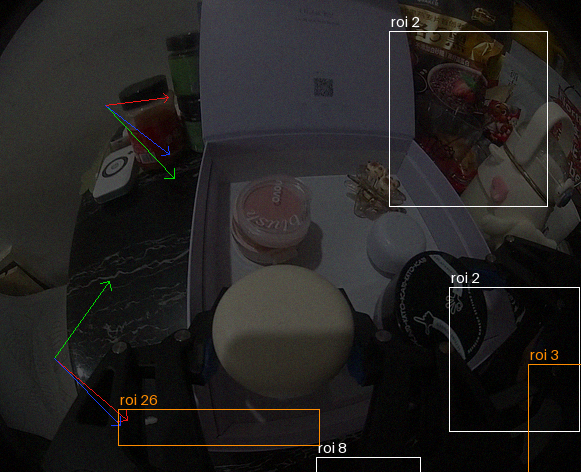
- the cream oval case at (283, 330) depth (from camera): 7 cm
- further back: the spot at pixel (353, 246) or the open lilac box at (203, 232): The spot at pixel (353, 246)
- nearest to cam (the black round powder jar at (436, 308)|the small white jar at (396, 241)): The black round powder jar
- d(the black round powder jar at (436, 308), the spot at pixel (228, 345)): 9 cm
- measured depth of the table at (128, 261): 17 cm
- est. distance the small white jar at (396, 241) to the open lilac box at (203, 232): 14 cm
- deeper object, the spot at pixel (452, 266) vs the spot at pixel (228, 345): The spot at pixel (452, 266)
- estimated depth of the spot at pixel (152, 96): 17 cm
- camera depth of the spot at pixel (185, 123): 23 cm
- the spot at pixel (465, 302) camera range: 8 cm
